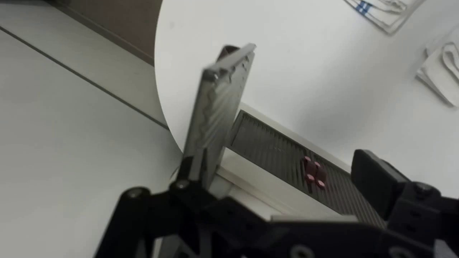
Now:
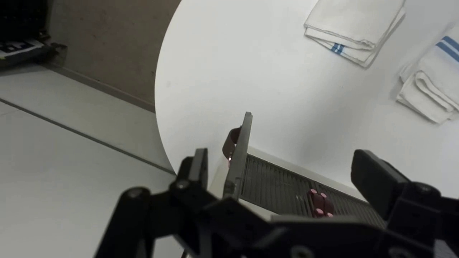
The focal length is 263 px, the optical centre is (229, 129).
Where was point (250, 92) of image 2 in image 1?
[258, 47]
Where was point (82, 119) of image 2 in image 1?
[80, 60]
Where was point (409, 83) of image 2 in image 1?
[435, 56]
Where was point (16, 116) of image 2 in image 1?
[11, 45]
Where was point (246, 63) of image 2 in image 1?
[259, 12]
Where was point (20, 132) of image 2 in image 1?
[13, 61]
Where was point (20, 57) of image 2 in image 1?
out of view
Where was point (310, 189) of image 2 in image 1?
[304, 156]
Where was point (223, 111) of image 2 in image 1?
hidden
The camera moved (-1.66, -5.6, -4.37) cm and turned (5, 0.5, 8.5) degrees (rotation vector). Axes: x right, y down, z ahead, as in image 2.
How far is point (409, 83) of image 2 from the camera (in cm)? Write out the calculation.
In image 1: (435, 56)
Lens distortion: small
With the camera's turn undone = (435, 56) rotated by (-5, -0.5, -8.5) degrees = (415, 52)
Parallax in y = 52 - 83 = -31 px
Pixels from centre = 52 - 129 = -77 px
Depth = (focal length * move down - pixels from centre * move ahead) / parallax = (263 * (-5.6) - (-77) * (-4.37)) / (-31) = (-1472.8 - 336.49) / (-31) = -1809.29 / (-31) = 58.4 cm
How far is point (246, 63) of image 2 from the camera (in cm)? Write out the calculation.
In image 1: (259, 12)
Lens distortion: small
With the camera's turn undone = (259, 12) rotated by (-5, -0.5, -8.5) degrees = (240, 36)
Parallax in y = 36 - 63 = -27 px
Pixels from centre = 36 - 129 = -93 px
Depth = (focal length * move down - pixels from centre * move ahead) / parallax = (263 * (-5.6) - (-93) * (-4.37)) / (-27) = (-1472.8 - 406.41) / (-27) = -1879.21 / (-27) = 69.6 cm
